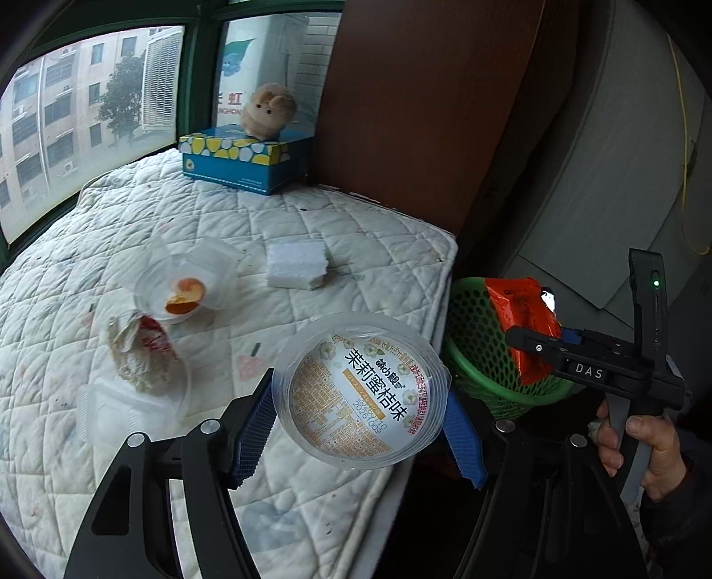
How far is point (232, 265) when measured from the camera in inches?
11.29

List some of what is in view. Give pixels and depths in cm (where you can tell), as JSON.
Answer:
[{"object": "blue tissue box", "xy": [245, 158], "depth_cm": 36.6}, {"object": "plush toy", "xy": [269, 109], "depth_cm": 31.7}, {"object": "wrapper", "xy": [521, 312], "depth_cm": 22.7}, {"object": "clear lid", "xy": [120, 414]}, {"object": "printed lid", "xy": [363, 390], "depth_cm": 10.2}, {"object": "quilted white mattress", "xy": [356, 232], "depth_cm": 38.2}]

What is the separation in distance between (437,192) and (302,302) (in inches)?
11.81

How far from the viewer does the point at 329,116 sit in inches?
15.29

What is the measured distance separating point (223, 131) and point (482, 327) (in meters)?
0.661

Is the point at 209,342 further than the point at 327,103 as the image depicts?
No

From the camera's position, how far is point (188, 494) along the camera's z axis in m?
0.044

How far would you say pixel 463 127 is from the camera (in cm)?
33.0

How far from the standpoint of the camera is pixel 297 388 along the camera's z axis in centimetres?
10.7

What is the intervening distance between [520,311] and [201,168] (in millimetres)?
539

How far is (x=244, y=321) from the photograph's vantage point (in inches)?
9.54

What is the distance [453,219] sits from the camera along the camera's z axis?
1.431 feet

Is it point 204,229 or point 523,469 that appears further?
point 204,229

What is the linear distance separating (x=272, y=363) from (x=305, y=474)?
96 millimetres

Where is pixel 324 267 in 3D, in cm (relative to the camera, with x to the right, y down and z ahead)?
(-3.2, -3.6, 27.9)

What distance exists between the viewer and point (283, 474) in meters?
0.159

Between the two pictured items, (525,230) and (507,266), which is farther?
(507,266)

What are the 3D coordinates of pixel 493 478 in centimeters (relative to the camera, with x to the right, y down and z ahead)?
(3.7, 4.7, 5.6)
